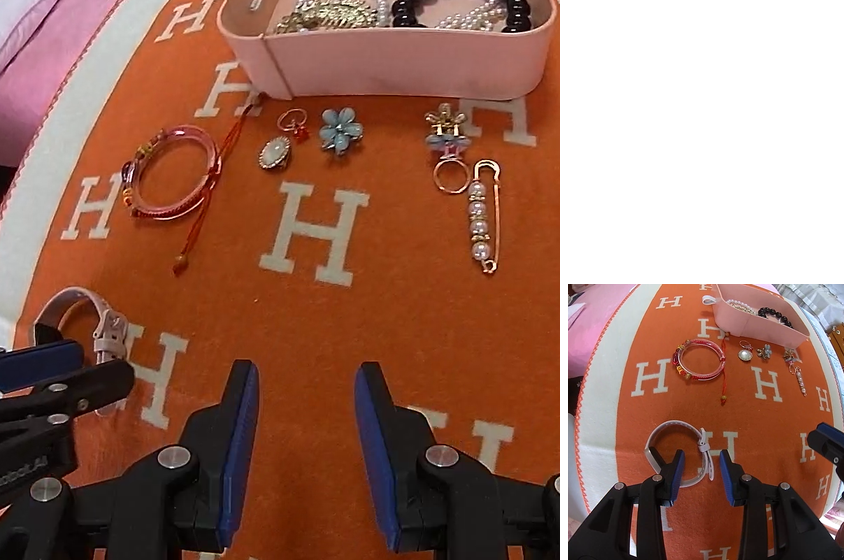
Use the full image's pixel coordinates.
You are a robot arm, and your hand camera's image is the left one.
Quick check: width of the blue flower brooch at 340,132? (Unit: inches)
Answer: 0.8in.
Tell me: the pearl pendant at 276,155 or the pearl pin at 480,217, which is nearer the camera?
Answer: The pearl pin.
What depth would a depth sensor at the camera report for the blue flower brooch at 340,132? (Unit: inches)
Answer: 7.8in.
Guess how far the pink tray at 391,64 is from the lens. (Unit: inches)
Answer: 7.3in.
